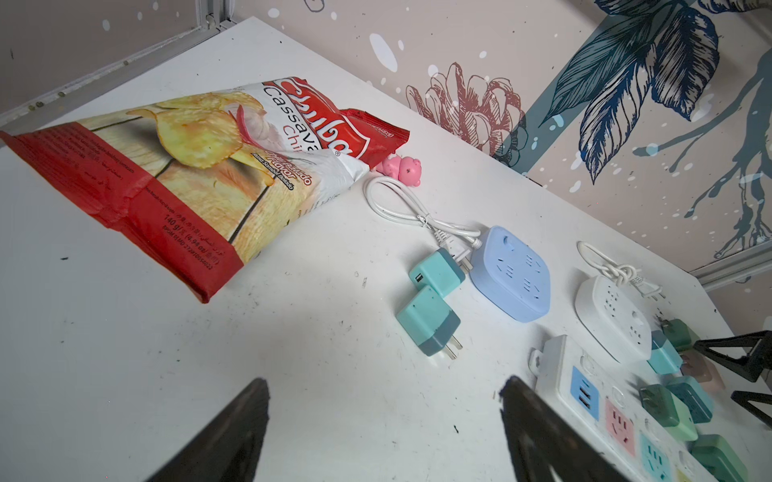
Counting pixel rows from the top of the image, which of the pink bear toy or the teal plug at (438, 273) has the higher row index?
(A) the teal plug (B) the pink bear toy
A
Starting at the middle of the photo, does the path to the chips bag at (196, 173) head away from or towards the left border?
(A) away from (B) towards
B
